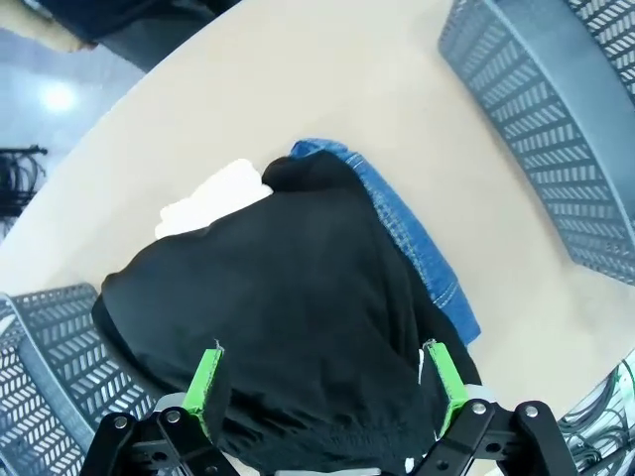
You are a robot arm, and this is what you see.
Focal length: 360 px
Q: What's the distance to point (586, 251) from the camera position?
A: 26.8 centimetres.
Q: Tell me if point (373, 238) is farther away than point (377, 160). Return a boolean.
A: False
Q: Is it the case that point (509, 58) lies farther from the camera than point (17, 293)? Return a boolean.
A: False
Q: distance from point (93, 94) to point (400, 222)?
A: 148.3 centimetres.
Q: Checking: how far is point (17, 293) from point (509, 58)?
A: 58.9 centimetres.
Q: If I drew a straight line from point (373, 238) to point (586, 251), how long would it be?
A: 24.2 centimetres.
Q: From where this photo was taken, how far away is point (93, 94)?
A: 119.8 centimetres.
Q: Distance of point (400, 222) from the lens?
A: 25.1 centimetres.
